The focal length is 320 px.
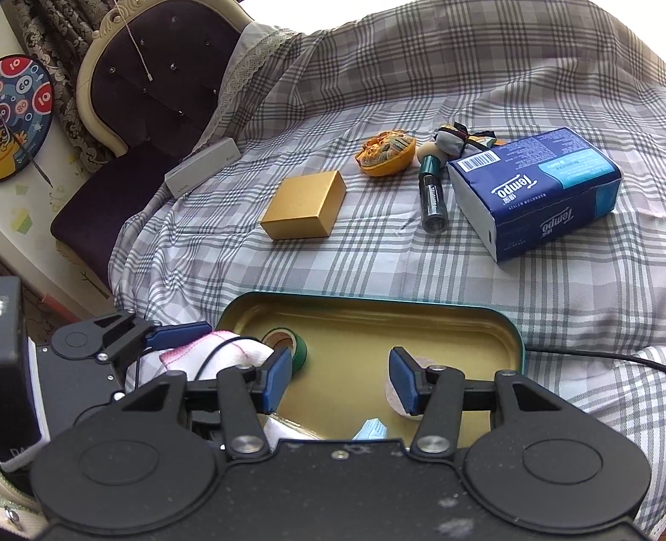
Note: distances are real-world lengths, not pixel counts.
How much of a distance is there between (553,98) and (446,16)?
24.7 centimetres

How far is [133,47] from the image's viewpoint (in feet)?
1.784

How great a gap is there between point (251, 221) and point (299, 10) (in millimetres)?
600

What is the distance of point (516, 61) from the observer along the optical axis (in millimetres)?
415

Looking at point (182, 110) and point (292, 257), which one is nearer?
point (292, 257)

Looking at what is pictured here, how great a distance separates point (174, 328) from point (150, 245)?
0.450 meters

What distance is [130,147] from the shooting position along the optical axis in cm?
69.5

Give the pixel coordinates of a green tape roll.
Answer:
(299, 351)

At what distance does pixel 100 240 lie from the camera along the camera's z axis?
605 millimetres

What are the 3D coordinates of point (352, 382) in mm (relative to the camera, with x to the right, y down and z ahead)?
(17, 100, 273)

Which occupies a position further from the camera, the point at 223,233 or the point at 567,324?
the point at 223,233

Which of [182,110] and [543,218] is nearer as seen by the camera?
[543,218]

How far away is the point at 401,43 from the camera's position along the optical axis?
1.620 ft

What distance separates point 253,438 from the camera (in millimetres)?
58

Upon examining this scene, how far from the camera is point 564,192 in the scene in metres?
0.218

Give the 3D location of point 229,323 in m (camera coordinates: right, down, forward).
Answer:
(-0.122, 0.062, 0.359)

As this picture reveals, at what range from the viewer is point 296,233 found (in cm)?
39.3

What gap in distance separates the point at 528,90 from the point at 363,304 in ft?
1.544
